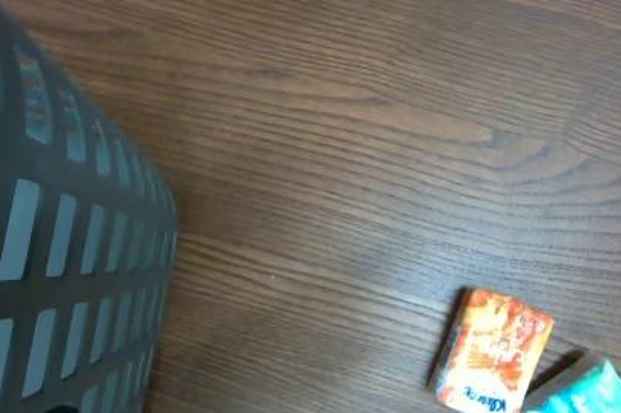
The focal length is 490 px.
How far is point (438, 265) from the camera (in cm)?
33.3
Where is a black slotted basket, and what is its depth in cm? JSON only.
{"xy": [8, 238], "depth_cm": 12.1}
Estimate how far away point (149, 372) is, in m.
0.34
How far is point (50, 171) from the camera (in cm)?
13.8
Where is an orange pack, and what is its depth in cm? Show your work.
Position in the image: (499, 330)
Edges: (448, 339), (532, 372)
Apparent size = sqrt((532 - 448)**2 + (372 - 339)**2) = 90 px
Real size ~ 5.5 cm
Distance = focal length * real size / apparent size = 490 * 5.5 / 90 = 29.9 cm
